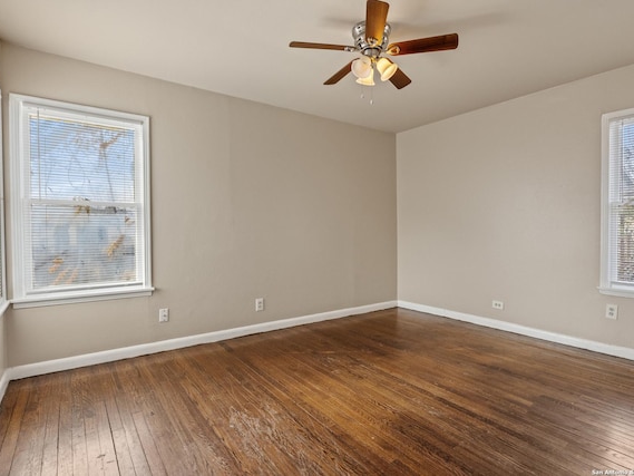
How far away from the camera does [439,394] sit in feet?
8.31

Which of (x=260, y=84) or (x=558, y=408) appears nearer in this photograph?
(x=558, y=408)

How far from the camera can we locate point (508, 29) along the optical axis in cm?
252

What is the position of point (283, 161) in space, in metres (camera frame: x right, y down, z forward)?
(-0.39, -0.90, 4.26)

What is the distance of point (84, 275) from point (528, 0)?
12.8 ft

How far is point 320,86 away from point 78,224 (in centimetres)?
251

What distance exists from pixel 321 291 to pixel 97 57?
3244 mm

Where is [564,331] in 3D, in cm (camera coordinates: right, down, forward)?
(248, 94, 354)

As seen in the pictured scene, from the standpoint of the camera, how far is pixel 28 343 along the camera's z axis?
2.96 meters

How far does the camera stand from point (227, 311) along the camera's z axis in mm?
3911

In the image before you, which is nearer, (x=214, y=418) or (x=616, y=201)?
(x=214, y=418)

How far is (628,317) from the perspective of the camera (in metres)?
3.10

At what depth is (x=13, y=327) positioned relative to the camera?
9.52ft

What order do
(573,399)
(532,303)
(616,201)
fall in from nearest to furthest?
(573,399) < (616,201) < (532,303)

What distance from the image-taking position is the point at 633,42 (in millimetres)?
2667

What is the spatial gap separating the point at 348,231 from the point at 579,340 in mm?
2771

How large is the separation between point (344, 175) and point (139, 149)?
242 centimetres

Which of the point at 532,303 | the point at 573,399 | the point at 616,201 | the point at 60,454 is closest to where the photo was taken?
the point at 60,454

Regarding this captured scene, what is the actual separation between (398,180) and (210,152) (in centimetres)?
274

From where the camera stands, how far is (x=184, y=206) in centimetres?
364

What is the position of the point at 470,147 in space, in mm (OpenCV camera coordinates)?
(1869, -1094, 4332)

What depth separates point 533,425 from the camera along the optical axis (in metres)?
2.11
